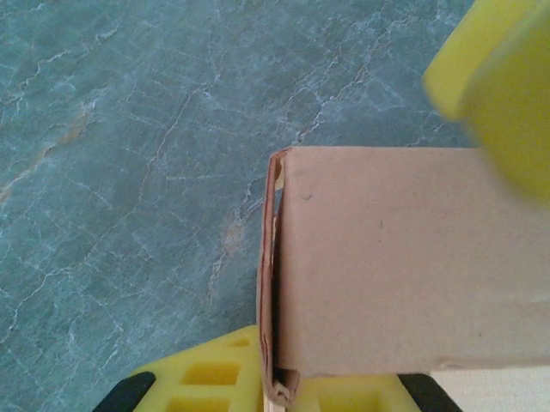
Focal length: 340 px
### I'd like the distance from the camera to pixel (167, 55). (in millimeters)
Roughly 195 mm

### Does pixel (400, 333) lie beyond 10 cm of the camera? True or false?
False

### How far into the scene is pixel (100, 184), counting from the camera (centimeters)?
Roughly 16.6 cm

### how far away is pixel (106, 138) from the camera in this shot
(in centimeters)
Roughly 17.4 cm

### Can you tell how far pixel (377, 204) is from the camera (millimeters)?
Roughly 62 mm

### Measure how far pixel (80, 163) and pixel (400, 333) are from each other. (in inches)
Roughly 6.6 in

